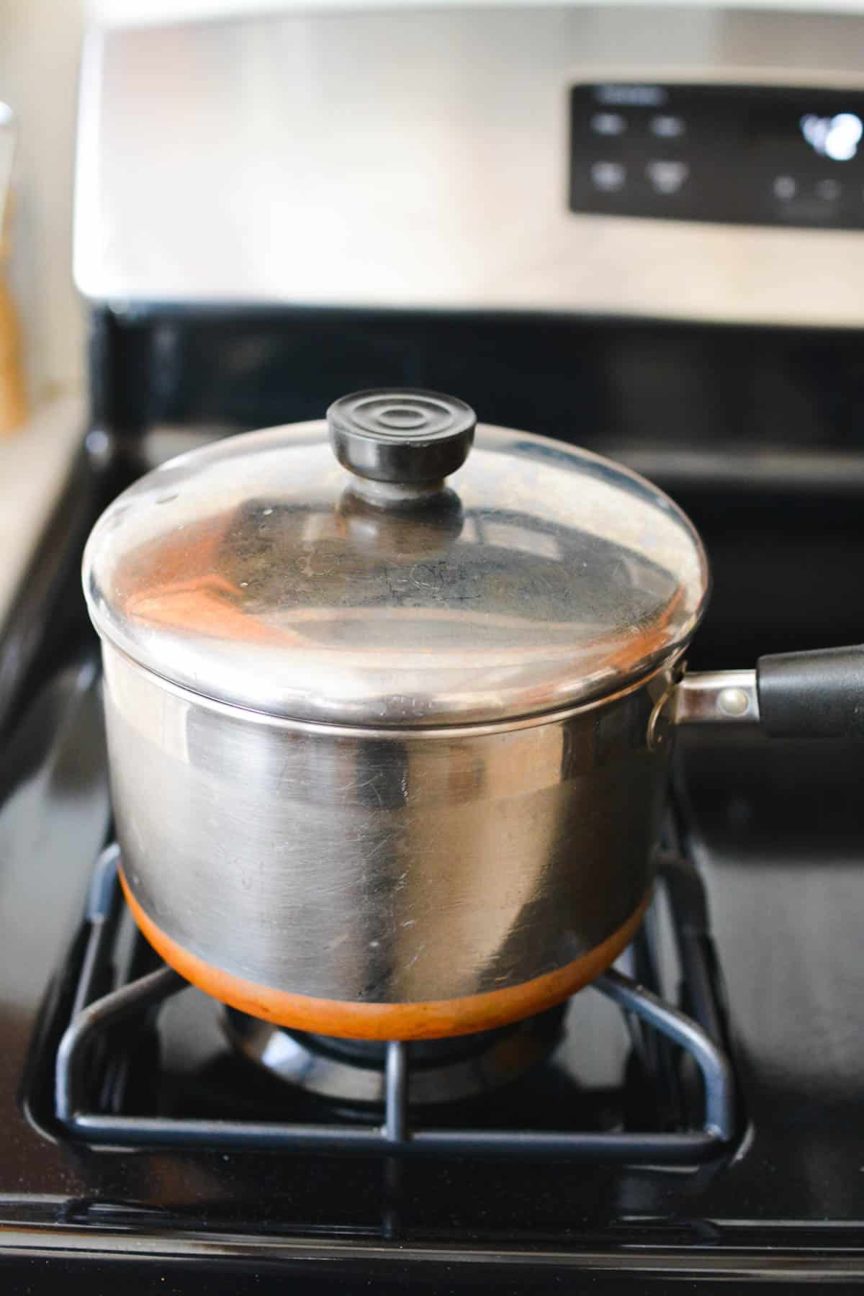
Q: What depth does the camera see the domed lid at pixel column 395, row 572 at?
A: 55.2 centimetres
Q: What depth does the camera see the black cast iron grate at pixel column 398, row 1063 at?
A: 59.7 centimetres
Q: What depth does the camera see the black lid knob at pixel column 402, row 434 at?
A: 57.4 centimetres
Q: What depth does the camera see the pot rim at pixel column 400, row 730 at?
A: 51.9 centimetres
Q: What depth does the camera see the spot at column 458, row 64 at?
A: 80.8 centimetres
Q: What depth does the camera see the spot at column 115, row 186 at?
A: 81.4 centimetres
